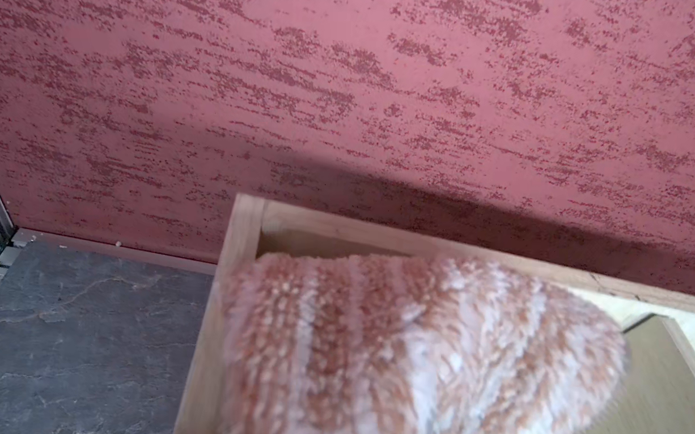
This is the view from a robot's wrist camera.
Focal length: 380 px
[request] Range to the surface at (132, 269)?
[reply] Around 0.497 m.
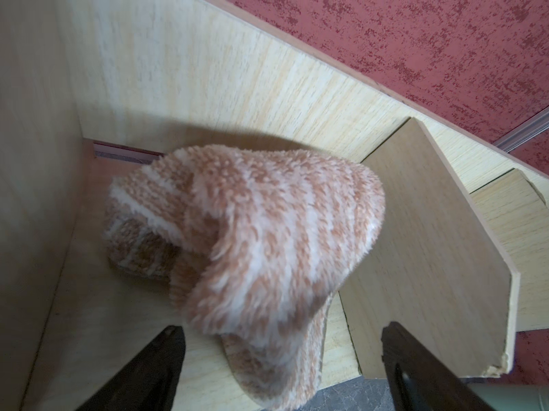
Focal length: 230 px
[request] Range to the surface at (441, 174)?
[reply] Around 0.131 m.
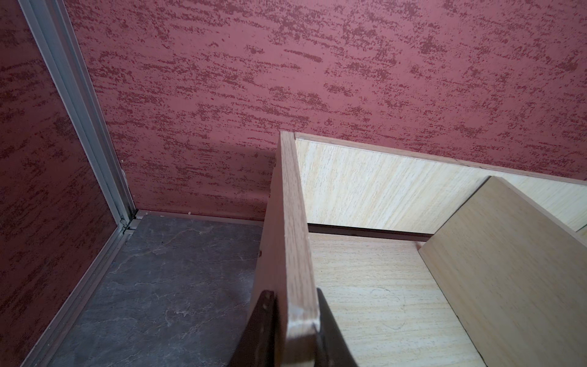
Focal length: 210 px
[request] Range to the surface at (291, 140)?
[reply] Around 0.151 m.
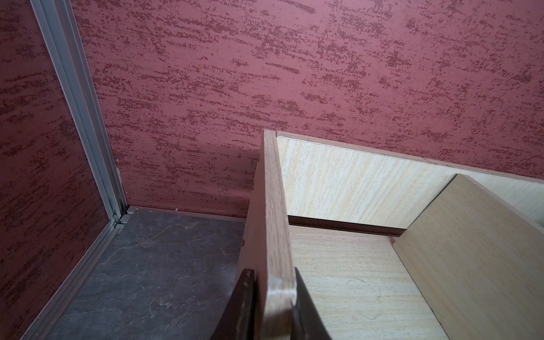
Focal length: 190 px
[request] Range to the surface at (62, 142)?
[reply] Around 0.346 m.
